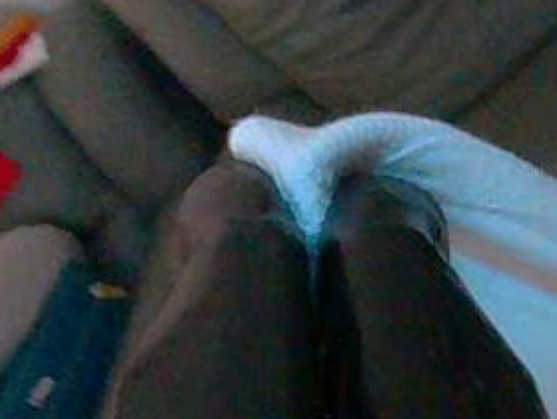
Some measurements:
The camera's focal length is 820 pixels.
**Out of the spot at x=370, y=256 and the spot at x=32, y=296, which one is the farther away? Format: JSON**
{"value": "spot at x=32, y=296"}

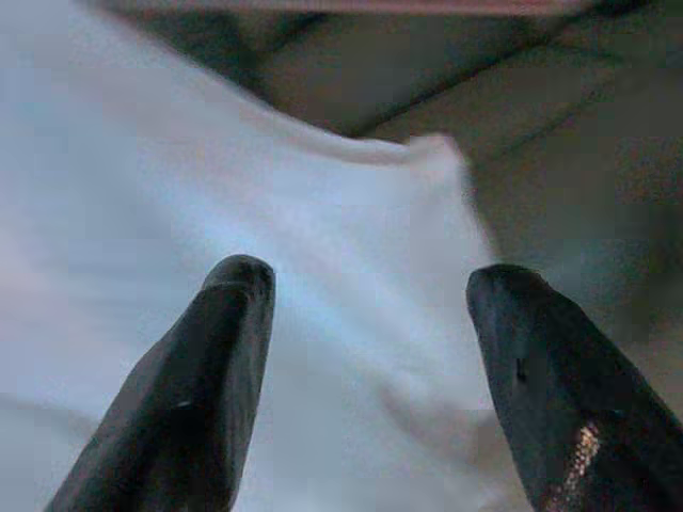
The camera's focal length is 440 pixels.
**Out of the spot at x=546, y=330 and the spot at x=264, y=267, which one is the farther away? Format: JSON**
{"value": "spot at x=264, y=267"}

